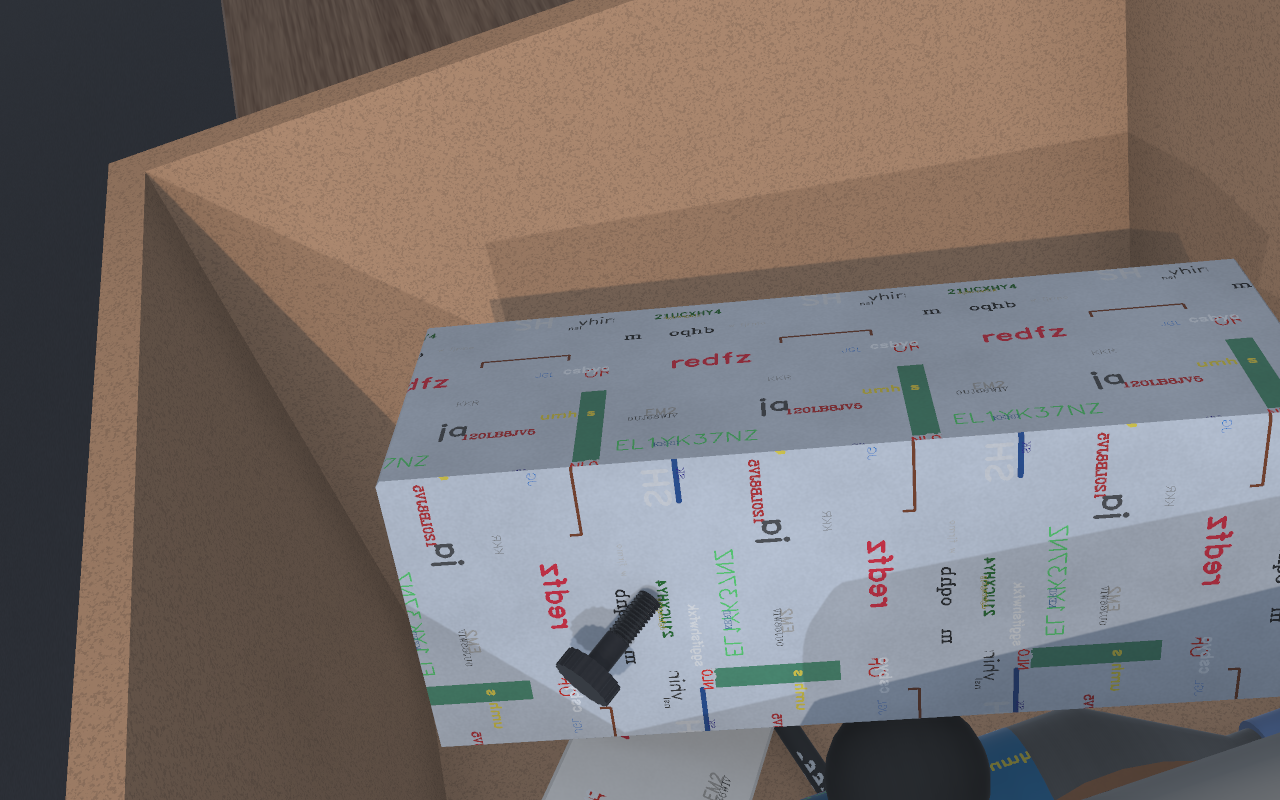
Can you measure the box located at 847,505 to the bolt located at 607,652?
6.1 cm.
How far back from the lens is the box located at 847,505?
31.5 cm.
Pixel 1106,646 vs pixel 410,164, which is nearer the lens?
Pixel 1106,646.
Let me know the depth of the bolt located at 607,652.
31.9 cm.
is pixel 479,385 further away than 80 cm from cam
No.
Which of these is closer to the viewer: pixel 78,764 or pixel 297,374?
Pixel 78,764.
